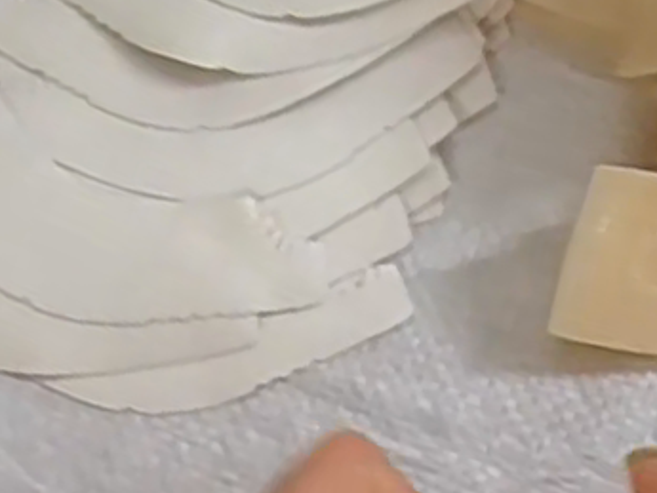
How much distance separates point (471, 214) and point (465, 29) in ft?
0.148

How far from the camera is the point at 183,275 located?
0.269 metres

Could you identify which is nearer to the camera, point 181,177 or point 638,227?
point 638,227

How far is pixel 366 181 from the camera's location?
0.276 meters

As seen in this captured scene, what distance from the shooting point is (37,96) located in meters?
0.285

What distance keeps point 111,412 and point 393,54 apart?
107 millimetres

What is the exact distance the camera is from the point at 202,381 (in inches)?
10.48

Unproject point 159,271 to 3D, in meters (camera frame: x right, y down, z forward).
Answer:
(-0.039, 0.006, 0.270)

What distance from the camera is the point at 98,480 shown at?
0.856 ft

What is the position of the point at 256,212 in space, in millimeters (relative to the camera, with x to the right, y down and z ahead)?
(-17, -8, 272)

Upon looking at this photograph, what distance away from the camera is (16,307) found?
0.887 ft

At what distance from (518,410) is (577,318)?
0.087ft

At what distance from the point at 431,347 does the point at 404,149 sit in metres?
0.048

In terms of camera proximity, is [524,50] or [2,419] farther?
[524,50]

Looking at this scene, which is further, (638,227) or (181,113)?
(181,113)

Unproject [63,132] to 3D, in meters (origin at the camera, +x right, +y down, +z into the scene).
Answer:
(-0.064, -0.027, 0.281)

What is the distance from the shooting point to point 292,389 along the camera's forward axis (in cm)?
26.6

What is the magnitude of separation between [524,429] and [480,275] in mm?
38

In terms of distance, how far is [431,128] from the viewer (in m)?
0.280

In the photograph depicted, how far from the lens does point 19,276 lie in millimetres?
271

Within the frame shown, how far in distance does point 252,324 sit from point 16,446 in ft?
0.196
